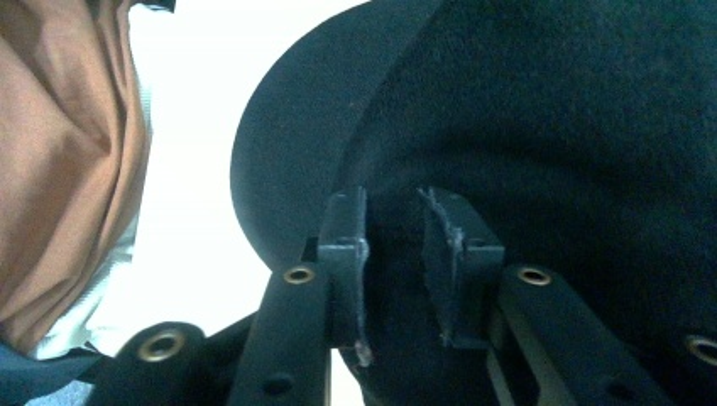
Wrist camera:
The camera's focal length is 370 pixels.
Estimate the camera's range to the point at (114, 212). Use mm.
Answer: About 316 millimetres from the camera.
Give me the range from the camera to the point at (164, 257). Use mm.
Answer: It's 293 millimetres away.
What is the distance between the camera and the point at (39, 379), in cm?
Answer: It's about 36.7 centimetres away.
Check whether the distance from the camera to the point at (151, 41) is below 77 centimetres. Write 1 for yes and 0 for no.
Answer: 1
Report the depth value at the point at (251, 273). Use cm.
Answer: 29.6 centimetres or so.
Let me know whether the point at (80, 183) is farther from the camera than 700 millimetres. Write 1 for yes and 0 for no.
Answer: 0
